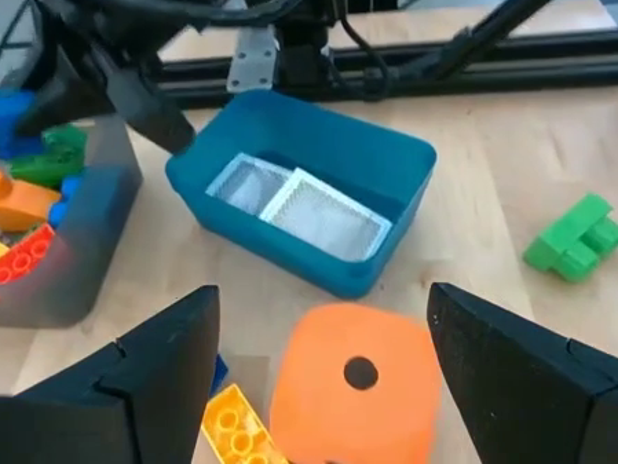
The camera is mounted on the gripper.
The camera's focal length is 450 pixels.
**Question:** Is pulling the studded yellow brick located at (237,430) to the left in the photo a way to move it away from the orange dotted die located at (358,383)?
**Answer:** Yes.

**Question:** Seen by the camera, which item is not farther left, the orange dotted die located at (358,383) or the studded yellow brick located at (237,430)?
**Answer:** The orange dotted die.

